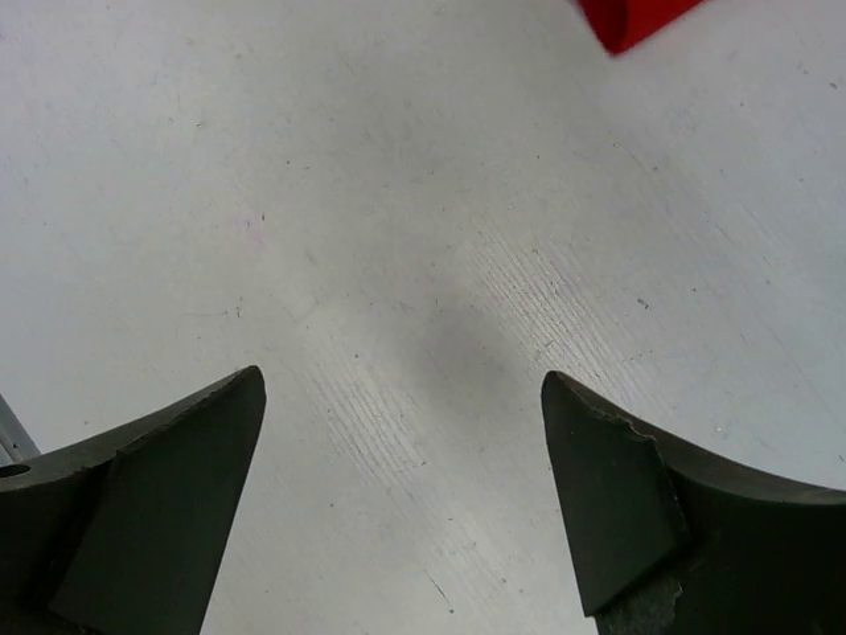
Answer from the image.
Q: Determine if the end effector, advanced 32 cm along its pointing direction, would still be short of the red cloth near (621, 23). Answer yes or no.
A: No.
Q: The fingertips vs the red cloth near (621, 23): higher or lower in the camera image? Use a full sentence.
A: In the camera image, the fingertips appear lower than the red cloth near (621, 23).
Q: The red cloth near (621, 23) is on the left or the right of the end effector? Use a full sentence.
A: Relative to the end effector, the red cloth near (621, 23) falls on the right.
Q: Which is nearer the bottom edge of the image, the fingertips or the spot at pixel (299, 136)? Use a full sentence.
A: The fingertips are nearer the bottom of the image than the spot at pixel (299, 136).
